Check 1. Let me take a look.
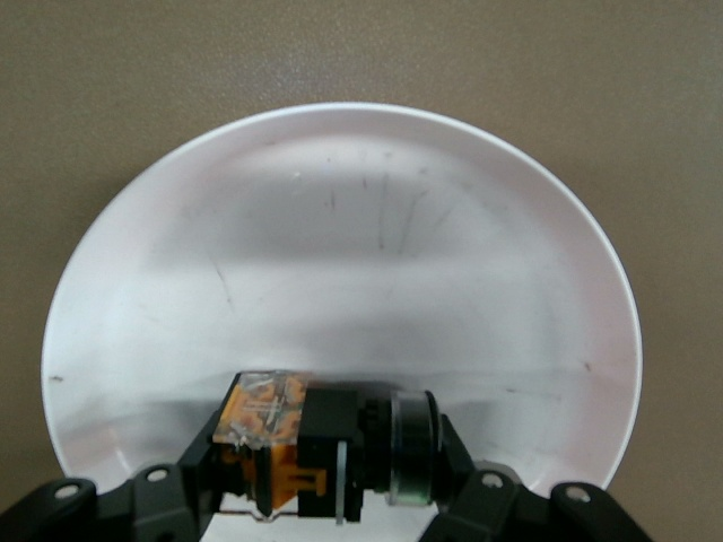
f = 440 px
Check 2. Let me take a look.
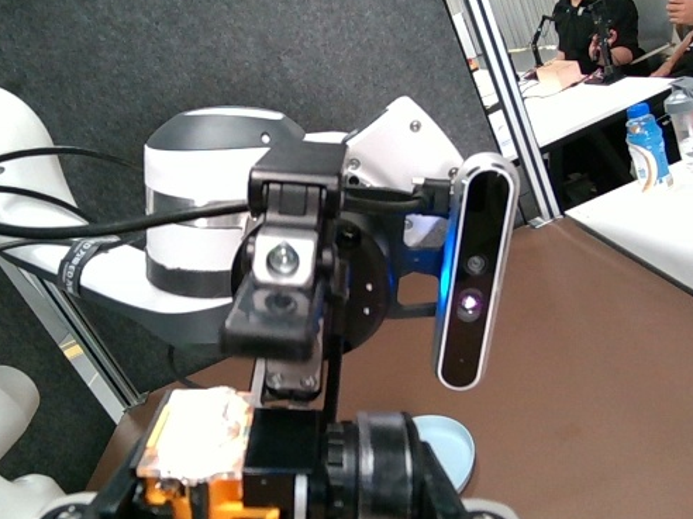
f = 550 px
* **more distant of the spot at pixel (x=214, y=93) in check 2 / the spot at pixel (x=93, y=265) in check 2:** the spot at pixel (x=214, y=93) in check 2
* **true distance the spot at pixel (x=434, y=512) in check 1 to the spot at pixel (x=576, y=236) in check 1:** 11.7 cm
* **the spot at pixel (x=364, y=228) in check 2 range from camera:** 20.3 cm
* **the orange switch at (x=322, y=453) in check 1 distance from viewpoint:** 12.0 cm
